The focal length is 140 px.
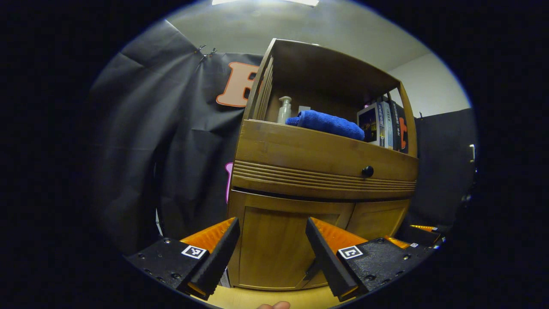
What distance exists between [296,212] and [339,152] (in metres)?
0.15

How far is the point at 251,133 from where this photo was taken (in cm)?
23.4

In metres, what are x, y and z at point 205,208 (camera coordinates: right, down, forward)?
(-0.339, 0.286, 0.561)

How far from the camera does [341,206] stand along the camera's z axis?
242 millimetres

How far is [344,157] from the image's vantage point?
23.6 centimetres

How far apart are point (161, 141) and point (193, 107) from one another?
24.8cm

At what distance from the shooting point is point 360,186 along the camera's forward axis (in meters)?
0.23

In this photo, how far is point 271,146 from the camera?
23.4cm

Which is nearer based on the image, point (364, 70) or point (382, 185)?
point (382, 185)

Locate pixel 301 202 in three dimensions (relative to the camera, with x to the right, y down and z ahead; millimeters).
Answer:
(49, 97, 238)

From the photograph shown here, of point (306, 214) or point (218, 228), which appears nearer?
point (218, 228)

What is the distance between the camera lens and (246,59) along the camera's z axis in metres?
0.63

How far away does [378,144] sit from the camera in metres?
0.39

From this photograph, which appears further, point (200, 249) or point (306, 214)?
point (306, 214)

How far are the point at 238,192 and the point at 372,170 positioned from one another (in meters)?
0.27

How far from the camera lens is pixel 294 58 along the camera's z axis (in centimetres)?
40.5

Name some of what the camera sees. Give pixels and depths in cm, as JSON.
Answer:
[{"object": "bottle", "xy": [284, 109], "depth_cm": 47.3}, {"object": "blue towel", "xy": [326, 122], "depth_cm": 26.7}]

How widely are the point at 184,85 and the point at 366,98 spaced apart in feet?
3.10
